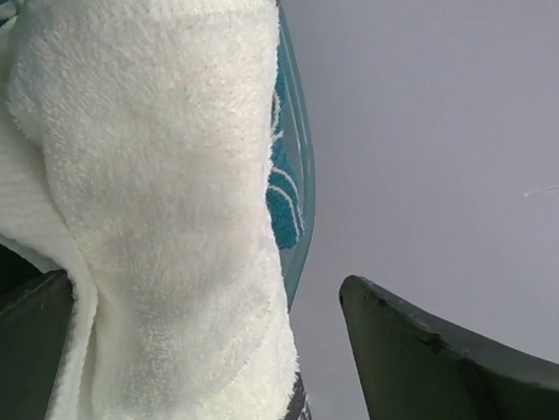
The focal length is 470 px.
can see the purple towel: False
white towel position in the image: (163,209)
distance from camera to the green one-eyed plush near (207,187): Not visible
